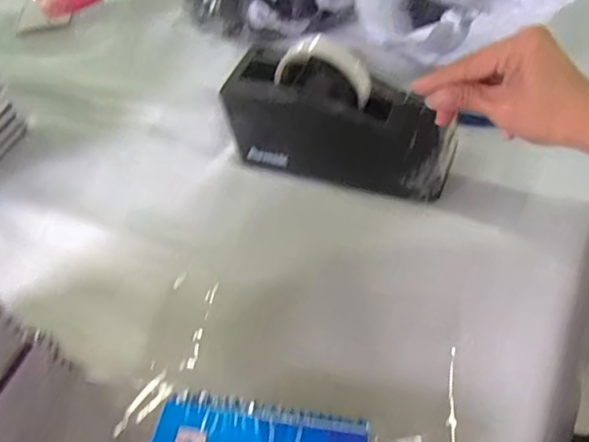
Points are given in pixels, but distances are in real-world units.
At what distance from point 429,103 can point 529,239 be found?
15.1 centimetres

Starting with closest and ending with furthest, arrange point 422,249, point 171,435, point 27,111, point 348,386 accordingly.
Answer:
point 171,435 → point 348,386 → point 422,249 → point 27,111

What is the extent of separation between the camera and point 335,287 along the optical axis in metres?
0.445

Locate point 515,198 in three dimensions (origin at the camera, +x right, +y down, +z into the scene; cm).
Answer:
(19.8, -2.0, 47.1)

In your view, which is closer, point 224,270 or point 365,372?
point 365,372

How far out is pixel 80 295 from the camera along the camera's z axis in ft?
1.577

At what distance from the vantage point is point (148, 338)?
1.462 ft

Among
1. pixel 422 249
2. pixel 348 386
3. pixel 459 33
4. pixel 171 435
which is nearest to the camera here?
pixel 171 435

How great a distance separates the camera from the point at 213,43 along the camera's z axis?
66.6cm

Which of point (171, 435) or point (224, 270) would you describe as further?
point (224, 270)

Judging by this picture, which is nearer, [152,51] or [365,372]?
[365,372]

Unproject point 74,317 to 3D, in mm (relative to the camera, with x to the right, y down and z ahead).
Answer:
(-184, 83, 466)

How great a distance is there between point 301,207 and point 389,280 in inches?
4.57

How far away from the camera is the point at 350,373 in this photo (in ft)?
1.288

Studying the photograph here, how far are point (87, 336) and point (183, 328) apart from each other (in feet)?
0.261

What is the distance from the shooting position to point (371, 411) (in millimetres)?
366

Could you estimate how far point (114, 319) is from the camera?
462 mm

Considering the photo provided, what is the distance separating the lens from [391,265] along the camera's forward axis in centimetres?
45.1

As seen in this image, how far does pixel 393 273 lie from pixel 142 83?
0.395 m

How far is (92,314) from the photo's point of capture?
0.467 metres

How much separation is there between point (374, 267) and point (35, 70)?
49.3 centimetres

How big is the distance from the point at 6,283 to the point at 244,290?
0.710 ft

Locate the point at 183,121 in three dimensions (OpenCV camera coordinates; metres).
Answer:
(-0.117, -0.105, 0.606)
